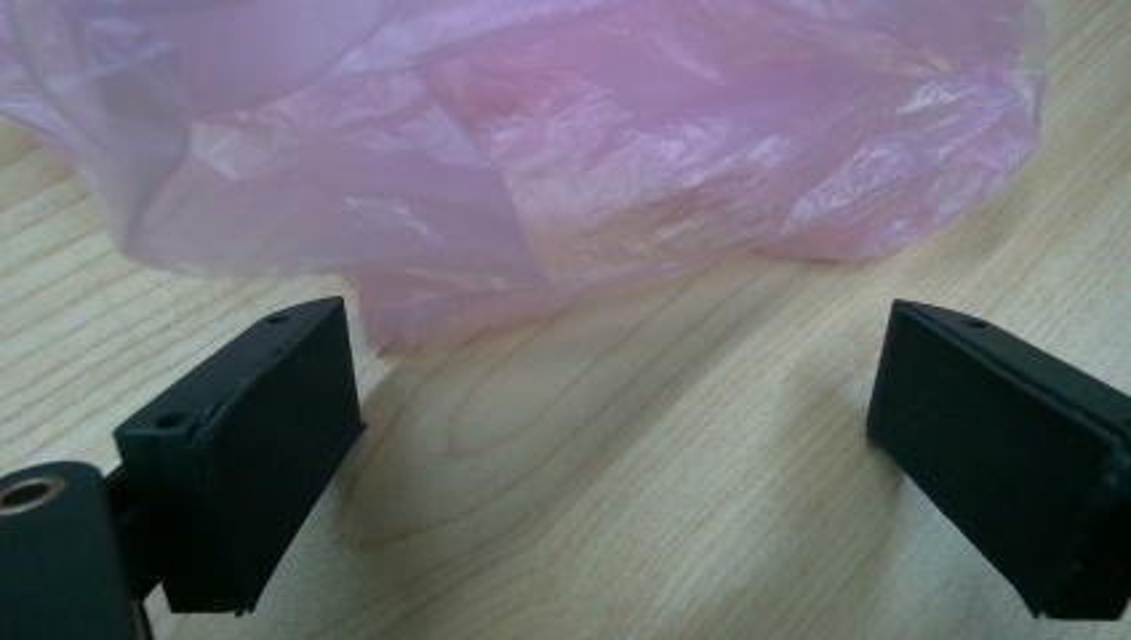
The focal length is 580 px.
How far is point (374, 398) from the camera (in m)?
0.103
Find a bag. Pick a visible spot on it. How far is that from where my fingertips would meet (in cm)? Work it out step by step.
Where the fingertips would meet: at (614, 358), depth: about 11.4 cm
Bag: at (534, 148), depth: about 11.0 cm
Forward = object depth - fingertip depth = 11.0 - 11.4 = -0.4 cm
Right of the fingertips: about -1.5 cm
Down from the fingertips: about -4.0 cm
Straight-line distance = sqrt(forward^2 + right^2 + down^2) = sqrt((-0.4)^2 + (-1.5)^2 + (-4.0)^2) = 4.3 cm
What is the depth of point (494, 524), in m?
0.094
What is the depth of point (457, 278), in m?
0.109
